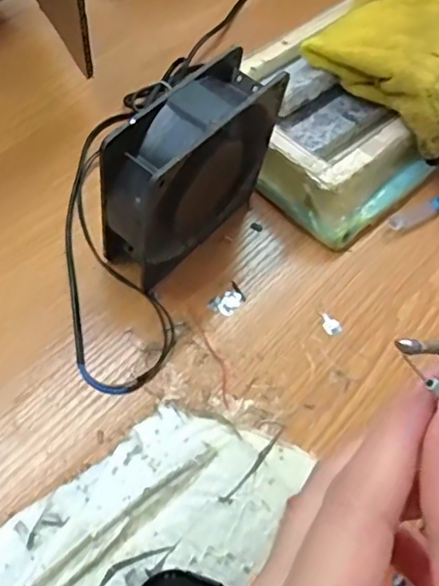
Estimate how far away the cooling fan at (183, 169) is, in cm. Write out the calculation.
Edges: (103, 245), (286, 76)
Actual size ≈ 15.7 cm
Apparent size = √((286 − 103)² + (245 − 76)²) = 249 px
Focal length ≈ 580 px
Depth = focal length × actual size ÷ apparent size = 580 × 15.7 ÷ 249 = 36.6 cm
